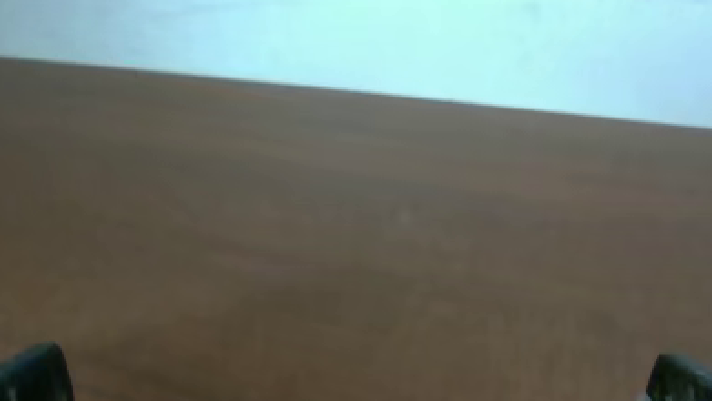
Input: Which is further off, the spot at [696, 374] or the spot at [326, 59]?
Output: The spot at [326, 59]
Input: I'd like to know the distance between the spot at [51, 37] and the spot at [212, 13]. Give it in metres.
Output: 0.250 m
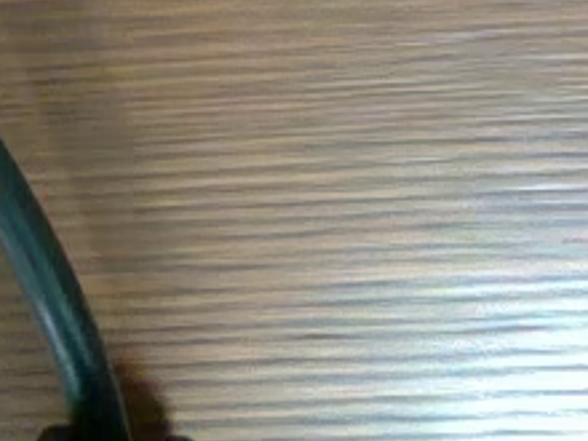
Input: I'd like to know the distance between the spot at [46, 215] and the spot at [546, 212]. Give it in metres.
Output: 0.055 m
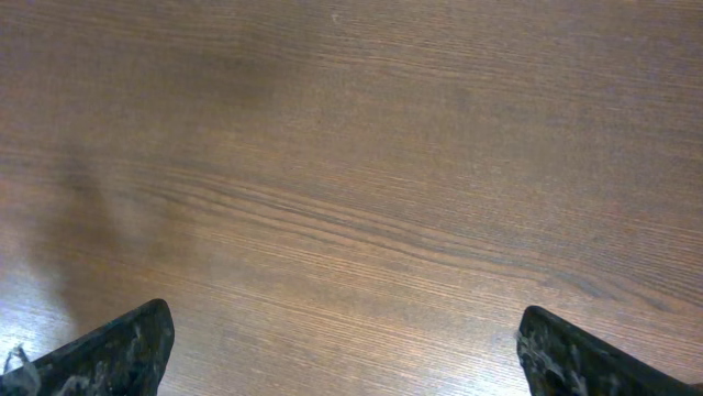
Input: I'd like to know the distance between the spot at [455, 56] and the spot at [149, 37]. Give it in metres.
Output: 0.330 m
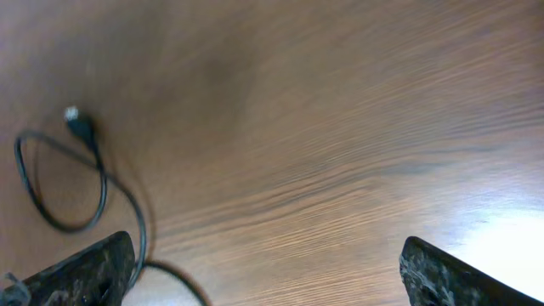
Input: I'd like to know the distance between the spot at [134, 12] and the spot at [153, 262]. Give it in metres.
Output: 0.273 m
